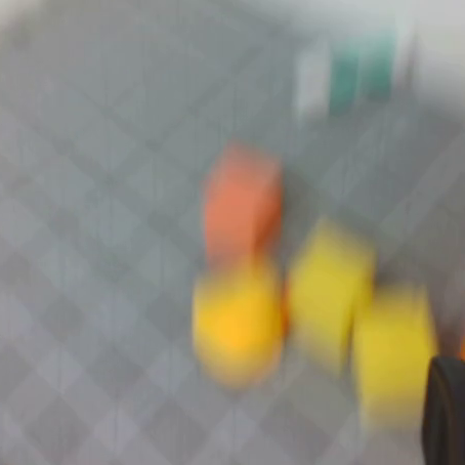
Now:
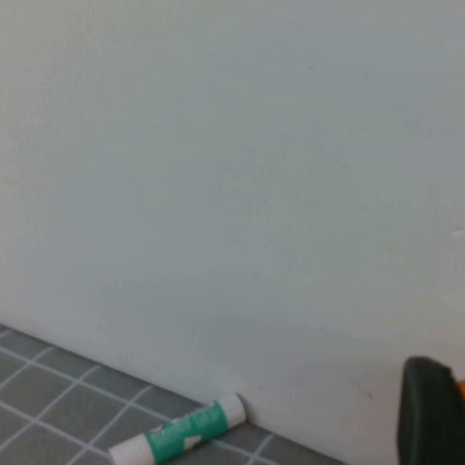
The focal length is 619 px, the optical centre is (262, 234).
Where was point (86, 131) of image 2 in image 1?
out of view
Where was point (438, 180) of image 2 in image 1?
out of view
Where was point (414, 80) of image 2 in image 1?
out of view
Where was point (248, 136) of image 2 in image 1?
out of view
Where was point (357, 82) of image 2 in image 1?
out of view
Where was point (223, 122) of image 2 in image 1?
out of view
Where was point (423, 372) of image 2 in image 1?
on the gripper
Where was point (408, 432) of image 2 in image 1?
on the gripper
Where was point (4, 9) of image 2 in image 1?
out of view
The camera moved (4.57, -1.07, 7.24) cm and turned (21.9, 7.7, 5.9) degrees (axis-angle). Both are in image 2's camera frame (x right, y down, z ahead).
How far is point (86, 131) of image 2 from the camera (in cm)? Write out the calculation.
In image 1: out of view, so can't triangulate
Depth ≈ 36.0 cm
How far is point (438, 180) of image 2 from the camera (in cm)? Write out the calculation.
In image 1: out of view, so can't triangulate
Depth ≈ 26.3 cm
